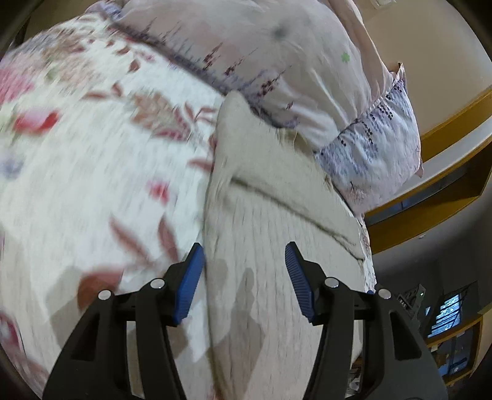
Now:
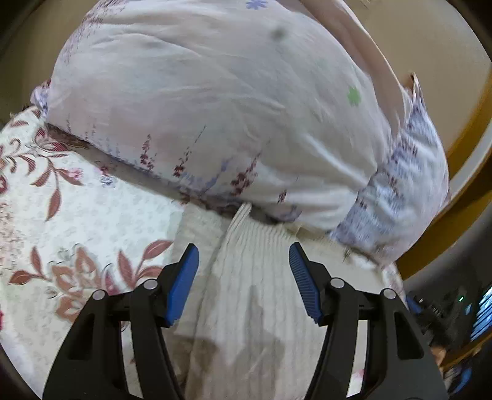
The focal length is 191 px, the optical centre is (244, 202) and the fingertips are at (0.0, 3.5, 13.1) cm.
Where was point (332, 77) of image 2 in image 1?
[333, 43]
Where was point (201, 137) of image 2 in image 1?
[253, 53]
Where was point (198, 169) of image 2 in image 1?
[243, 72]
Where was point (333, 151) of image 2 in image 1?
[327, 86]
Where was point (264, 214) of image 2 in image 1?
[271, 121]
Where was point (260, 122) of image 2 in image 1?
[289, 54]
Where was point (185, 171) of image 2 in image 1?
[234, 71]
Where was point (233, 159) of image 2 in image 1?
[267, 71]
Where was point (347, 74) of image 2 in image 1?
[343, 44]
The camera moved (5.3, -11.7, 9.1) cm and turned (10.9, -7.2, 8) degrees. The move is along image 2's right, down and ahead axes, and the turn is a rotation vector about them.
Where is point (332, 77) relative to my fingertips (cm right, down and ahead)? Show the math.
Same point in image 1: (333, 43)
Lens distortion: too large to triangulate
Depth by eye: about 14.1 cm
Right of the camera: about 8.5 cm
Down from the camera: about -12.1 cm
Offset = (right, down, depth) - fingertips = (8.5, -12.1, 14.1) - (0.0, 3.5, 13.1) = (8.5, -15.6, 1.0) cm
Between the fingers? no
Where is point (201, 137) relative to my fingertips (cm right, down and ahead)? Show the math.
Same point in image 1: (253, 53)
Lens distortion: significant, but it mostly cancels in the depth
Corrected for the turn = (253, 53) rotated by (-10.9, 7.2, -8) degrees = (259, 102)
Shift in x = 259 - 201 = 58 px
Pixels from centre = 259 - 244 = 15 px
Depth = (focal length * move right - pixels from centre * move ahead) / shift = (191 * 5.3 - 15 * 9.1) / 58 = (1012.3 - 136.5) / 58 = 875.8 / 58 = 15.1 cm
Right of the camera: about -3.7 cm
Down from the camera: about -5.5 cm
Offset = (right, down, depth) - fingertips = (-3.7, -5.5, 15.1) - (0.0, 3.5, 13.1) = (-3.7, -9.0, 2.0) cm
Between the fingers? no
